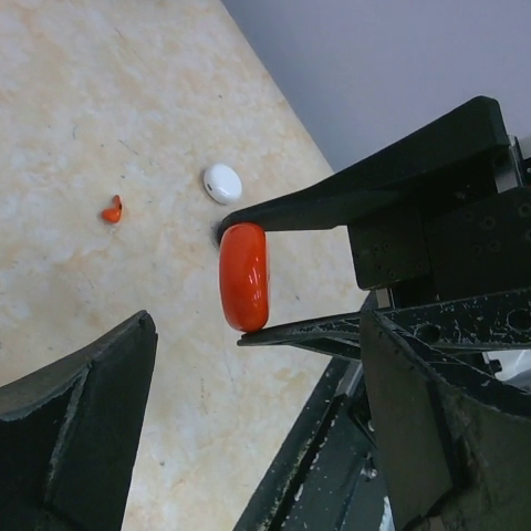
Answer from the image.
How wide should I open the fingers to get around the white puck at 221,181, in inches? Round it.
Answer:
2 in
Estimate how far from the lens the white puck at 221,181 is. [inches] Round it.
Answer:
19 in
